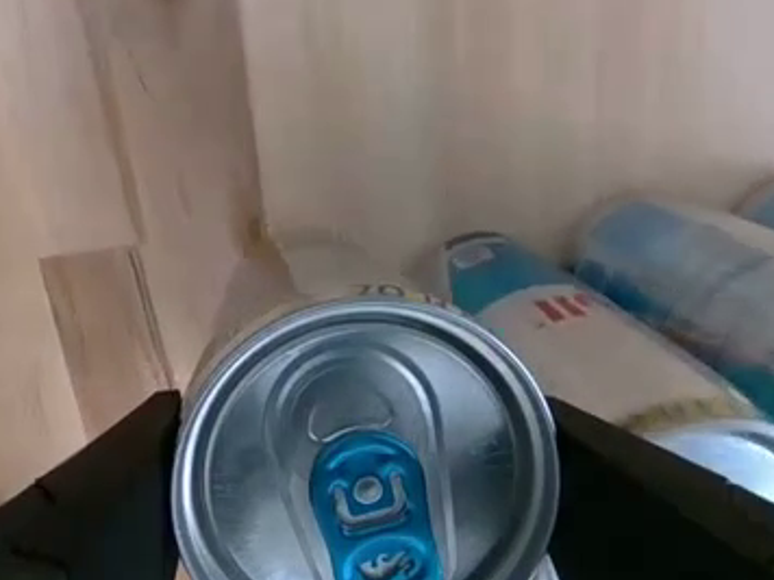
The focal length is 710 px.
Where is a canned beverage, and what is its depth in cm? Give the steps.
Location: (366, 457)
Opposite edges: (188, 402), (547, 539)
Span in the image = √((547 − 188)² + (539 − 402)²) = 384 px
Real span ≈ 5.0 cm
Depth = focal length × real span / span in the image = 710 × 5.0 / 384 = 9.2 cm
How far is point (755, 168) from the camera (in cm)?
22.8
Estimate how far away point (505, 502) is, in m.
0.093
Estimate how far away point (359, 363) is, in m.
0.091
